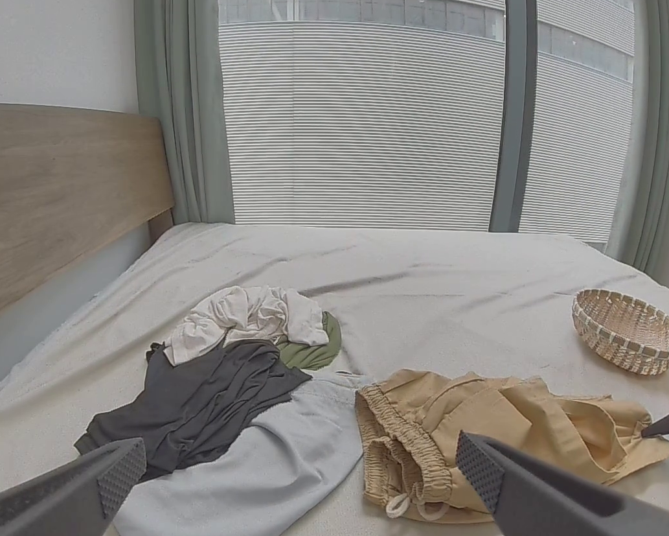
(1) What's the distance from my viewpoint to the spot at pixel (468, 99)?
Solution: 147.0 cm
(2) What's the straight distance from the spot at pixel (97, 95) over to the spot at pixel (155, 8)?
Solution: 51.8 cm
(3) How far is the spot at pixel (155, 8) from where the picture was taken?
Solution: 101.8 cm
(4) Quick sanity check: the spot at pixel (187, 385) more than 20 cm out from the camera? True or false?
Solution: true
